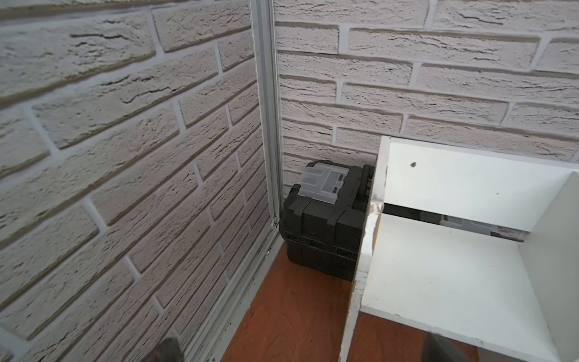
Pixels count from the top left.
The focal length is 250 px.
**distance camera the box near (319,219)
(in millimetres) A rough figure will do.**
484 millimeters

**How far does the camera sit from pixel (368,222) (millimetres)? A rough figure will do.**
212 millimeters

**Pixel (128,319) further away than pixel (345,74)? (Y/N)**
N

**Pixel (434,6) is it farther from camera than pixel (282,141)? (Y/N)**
N

**what is distance between pixel (128,319) and the box near (319,219)
(in millimetres) A rough figure will do.**
333 millimeters

**Estimate depth: pixel (576,127). (in millimetres) A rough figure will do.**
420 millimeters

**Compute the norm of the vector from pixel (368,222) to pixel (576,127). (in millimetres) A rough figure will do.**
503 millimeters

